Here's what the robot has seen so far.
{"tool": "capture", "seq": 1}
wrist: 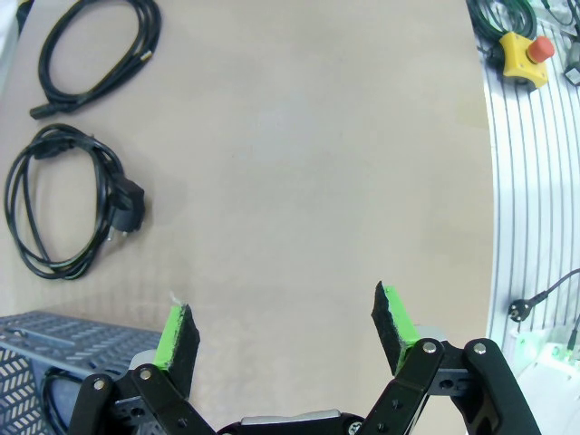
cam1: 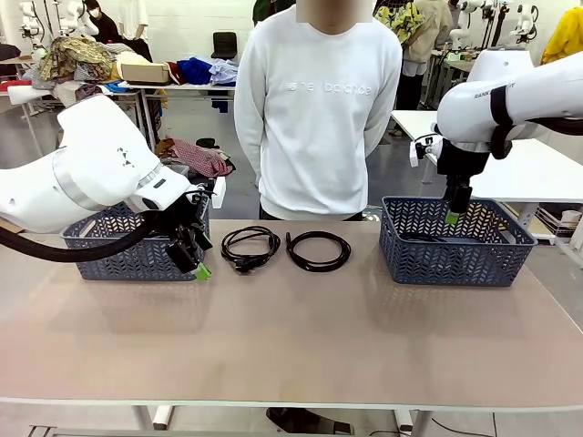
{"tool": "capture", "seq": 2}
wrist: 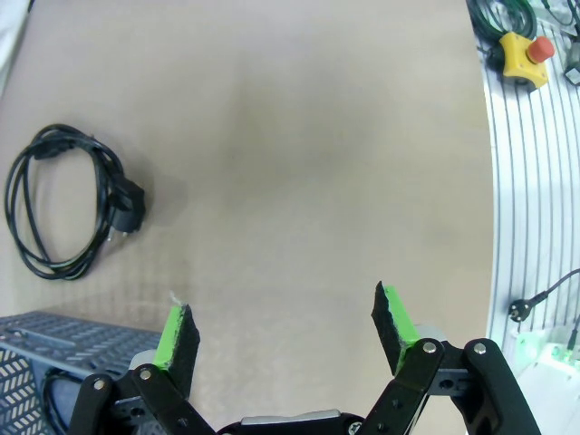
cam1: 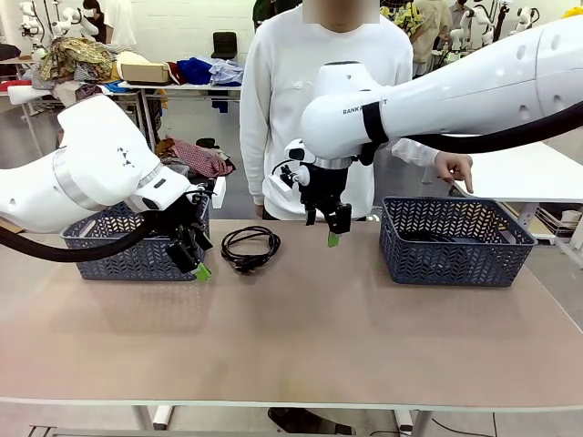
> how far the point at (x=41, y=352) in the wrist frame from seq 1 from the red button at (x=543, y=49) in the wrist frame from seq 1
Roughly 0.687 meters.
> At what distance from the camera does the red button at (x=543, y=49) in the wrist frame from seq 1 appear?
Maybe 0.336 meters.
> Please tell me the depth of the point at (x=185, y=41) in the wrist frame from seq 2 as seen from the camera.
That's 0.292 meters.
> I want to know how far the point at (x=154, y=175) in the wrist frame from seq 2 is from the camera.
Maybe 0.289 meters.
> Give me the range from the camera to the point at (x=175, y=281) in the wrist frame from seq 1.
About 0.286 meters.
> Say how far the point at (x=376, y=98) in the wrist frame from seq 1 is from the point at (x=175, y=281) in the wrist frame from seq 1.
About 0.253 meters, straight-line.
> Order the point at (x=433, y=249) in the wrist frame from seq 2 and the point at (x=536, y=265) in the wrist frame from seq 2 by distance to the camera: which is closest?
The point at (x=433, y=249) in the wrist frame from seq 2 is nearer.
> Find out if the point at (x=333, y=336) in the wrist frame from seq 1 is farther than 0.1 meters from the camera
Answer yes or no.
yes
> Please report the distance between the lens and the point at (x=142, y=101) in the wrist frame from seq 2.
The depth is 0.291 meters.
